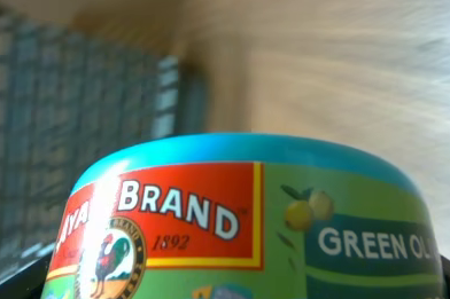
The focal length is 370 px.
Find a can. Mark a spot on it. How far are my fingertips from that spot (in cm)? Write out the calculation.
Where the fingertips would meet: at (247, 249), depth ≈ 9.5 cm
Can: at (234, 227), depth ≈ 4.6 cm
Ahead = object depth − fingertip depth = 4.6 − 9.5 = -4.9 cm
Right of the fingertips ≈ -0.1 cm
Down from the fingertips ≈ -2.1 cm
Straight-line distance = √(ahead² + right² + down²) = √((-4.9)² + (-0.1)² + (-2.1)²) = 5.3 cm
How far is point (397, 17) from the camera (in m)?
0.180
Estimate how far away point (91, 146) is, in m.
0.423
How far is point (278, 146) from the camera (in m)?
0.052
